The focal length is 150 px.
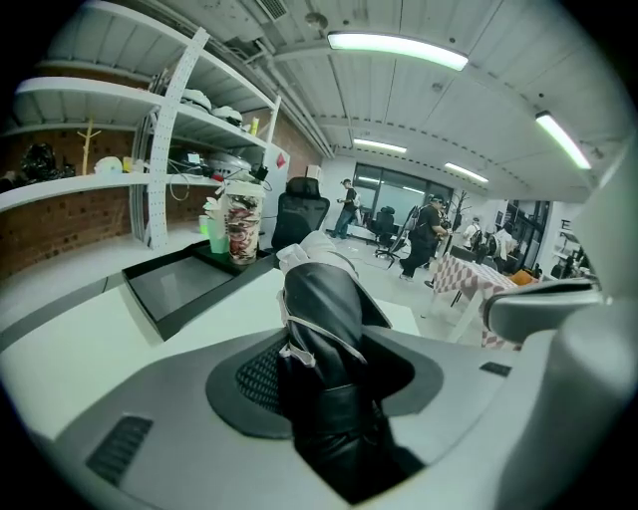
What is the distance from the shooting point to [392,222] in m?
3.531

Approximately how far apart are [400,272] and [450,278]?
68.54 inches

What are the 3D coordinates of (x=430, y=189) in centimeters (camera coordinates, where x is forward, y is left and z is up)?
(392.8, -341.6, 201.2)

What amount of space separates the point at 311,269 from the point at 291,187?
4.578 feet

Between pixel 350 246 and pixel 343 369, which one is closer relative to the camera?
pixel 343 369

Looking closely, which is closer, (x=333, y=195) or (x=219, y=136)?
(x=219, y=136)

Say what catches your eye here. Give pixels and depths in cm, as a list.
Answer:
- umbrella (321, 320): 9.1 cm

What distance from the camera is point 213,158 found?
1.005m

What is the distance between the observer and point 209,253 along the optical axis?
351 millimetres

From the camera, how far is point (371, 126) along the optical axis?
2.495 m

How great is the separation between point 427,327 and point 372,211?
12.820 ft

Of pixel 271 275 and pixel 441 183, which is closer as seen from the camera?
pixel 271 275

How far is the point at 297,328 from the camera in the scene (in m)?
0.092

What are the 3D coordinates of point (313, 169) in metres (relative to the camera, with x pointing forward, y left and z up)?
(3.636, 0.210, 2.195)

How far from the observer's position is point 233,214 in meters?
0.294

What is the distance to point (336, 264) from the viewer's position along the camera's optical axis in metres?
0.113

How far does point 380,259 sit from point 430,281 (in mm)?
1157

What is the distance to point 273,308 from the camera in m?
0.264
